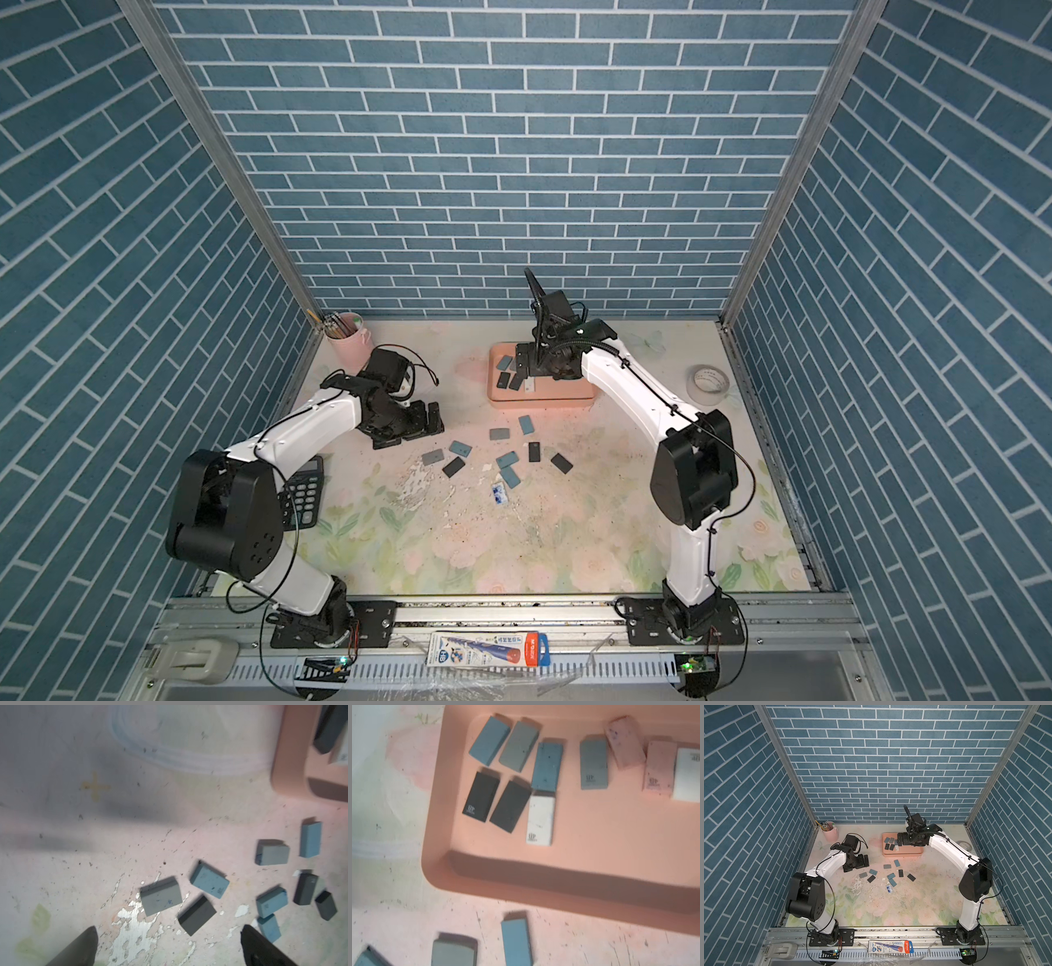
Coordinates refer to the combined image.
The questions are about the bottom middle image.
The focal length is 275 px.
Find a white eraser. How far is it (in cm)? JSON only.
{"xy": [540, 820], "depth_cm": 27.3}
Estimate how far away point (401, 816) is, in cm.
31.6
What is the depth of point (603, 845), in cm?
26.9
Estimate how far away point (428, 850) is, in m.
0.269
